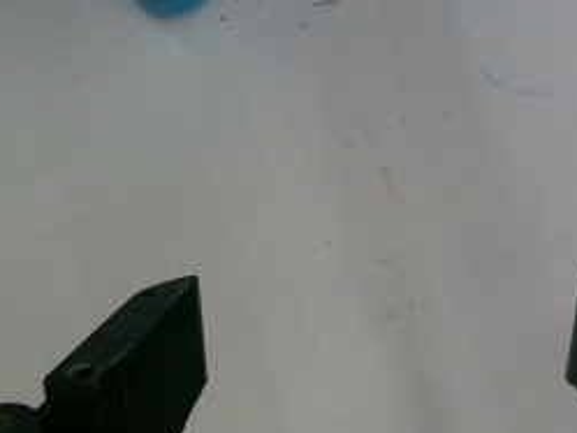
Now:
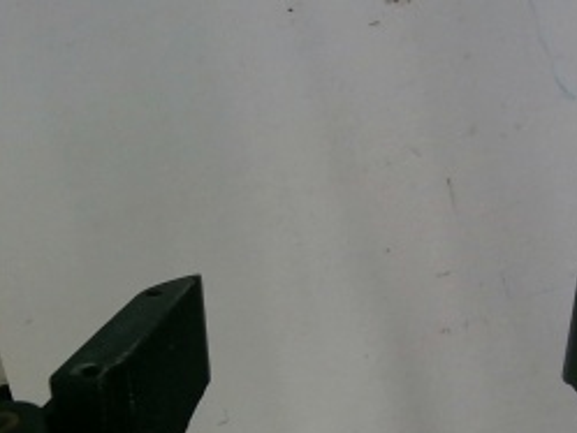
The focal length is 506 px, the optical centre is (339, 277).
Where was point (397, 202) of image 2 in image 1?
[337, 194]
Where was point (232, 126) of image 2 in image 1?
[175, 131]
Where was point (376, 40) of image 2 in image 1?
[307, 41]
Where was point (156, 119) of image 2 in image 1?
[102, 129]
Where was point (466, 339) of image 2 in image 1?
[412, 321]
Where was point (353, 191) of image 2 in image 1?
[294, 186]
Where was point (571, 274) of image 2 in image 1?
[507, 253]
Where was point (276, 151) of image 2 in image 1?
[219, 153]
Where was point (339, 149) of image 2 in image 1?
[278, 147]
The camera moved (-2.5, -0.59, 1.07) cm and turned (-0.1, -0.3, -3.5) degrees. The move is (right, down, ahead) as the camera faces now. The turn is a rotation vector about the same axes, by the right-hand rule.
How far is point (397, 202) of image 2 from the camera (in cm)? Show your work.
Match in image 1: (337, 194)
Lens distortion: small
Without the rotation = (337, 194) rotated by (0.1, 0.3, 3.5) degrees = (345, 193)
Disparity in x = 345 - 397 = -52 px
Pixels from centre = 345 - 339 = 6 px
Depth = (focal length * move right - pixels from centre * move ahead) / disparity = (506 * (-2.5) - 6 * 1.07) / (-52) = (-1265 - 6.42) / (-52) = -1271.42 / (-52) = 24.5 cm
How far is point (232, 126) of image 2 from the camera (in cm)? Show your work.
Match in image 1: (175, 131)
Lens distortion: small
Without the rotation = (175, 131) rotated by (0.1, 0.3, 3.5) degrees = (187, 121)
Disparity in x = 187 - 232 = -45 px
Pixels from centre = 187 - 339 = -152 px
Depth = (focal length * move right - pixels from centre * move ahead) / disparity = (506 * (-2.5) - (-152) * 1.07) / (-45) = (-1265 - (-162.64)) / (-45) = -1102.36 / (-45) = 24.5 cm
